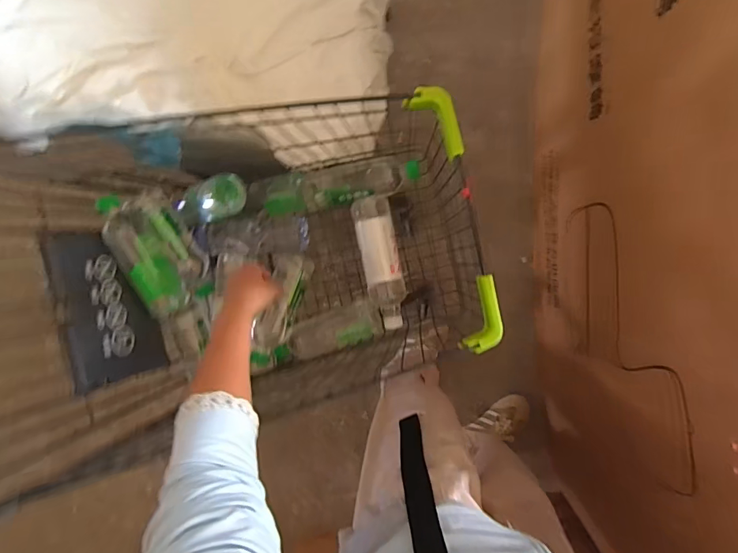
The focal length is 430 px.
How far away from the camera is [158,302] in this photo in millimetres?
720

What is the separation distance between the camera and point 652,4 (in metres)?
0.61

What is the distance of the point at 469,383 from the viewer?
1.20 meters

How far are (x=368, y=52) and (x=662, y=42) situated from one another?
43.9cm

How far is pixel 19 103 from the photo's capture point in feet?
1.75

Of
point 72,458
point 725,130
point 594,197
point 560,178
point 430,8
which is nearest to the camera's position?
point 725,130

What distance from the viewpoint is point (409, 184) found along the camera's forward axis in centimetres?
72.7

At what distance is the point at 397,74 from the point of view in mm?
1147

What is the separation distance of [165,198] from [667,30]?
2.580 feet

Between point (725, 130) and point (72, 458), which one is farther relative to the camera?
point (72, 458)

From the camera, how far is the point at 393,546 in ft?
1.42

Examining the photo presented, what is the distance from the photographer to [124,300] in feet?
2.22

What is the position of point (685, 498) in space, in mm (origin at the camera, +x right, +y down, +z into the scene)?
(430, 301, 586)

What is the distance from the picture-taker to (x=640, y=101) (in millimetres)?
645

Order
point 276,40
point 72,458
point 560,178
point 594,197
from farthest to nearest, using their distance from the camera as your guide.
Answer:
point 560,178 → point 594,197 → point 276,40 → point 72,458

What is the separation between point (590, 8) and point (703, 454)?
744 millimetres

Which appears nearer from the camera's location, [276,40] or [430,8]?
[276,40]

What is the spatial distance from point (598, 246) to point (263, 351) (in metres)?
0.63

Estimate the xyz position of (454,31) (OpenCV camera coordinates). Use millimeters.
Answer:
(232, -668, 1180)

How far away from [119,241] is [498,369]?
0.97 metres

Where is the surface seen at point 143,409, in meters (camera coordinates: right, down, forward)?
(-0.355, 0.211, 0.683)

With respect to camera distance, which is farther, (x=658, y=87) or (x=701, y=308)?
(x=658, y=87)

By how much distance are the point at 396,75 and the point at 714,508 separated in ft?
3.54
